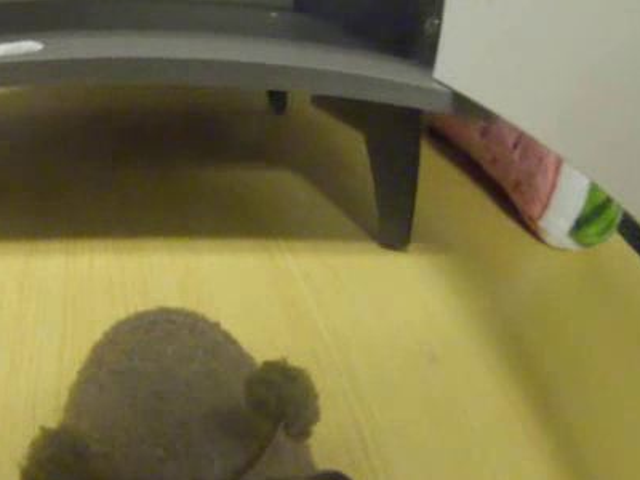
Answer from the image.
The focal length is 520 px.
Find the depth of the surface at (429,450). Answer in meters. 0.238
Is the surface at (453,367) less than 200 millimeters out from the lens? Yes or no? no
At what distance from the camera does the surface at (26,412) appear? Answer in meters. 0.183
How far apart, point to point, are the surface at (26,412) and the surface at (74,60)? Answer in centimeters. 17.9
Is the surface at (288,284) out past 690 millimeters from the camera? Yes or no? no
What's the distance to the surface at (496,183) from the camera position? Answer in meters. 0.561
